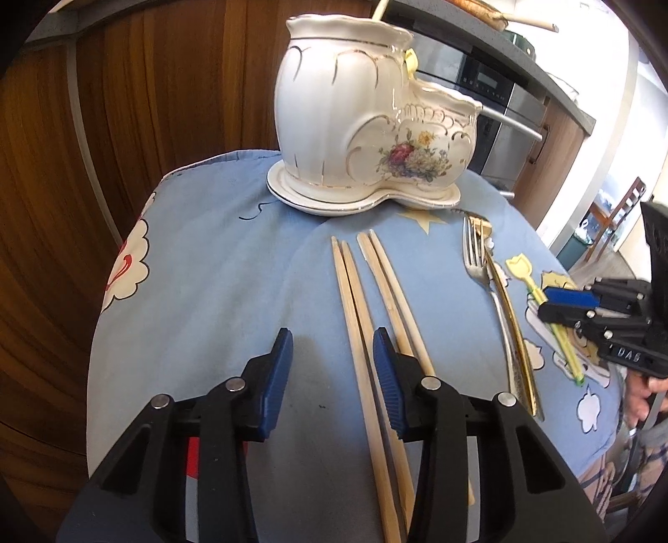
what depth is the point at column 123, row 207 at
0.349 m
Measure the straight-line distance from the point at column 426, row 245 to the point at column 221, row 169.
0.200 m
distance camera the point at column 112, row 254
0.358 m
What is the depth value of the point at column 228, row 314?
0.130 m
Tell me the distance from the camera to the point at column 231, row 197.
0.193 m
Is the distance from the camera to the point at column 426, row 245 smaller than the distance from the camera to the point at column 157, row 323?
nope
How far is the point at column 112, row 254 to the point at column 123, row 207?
0.093 m
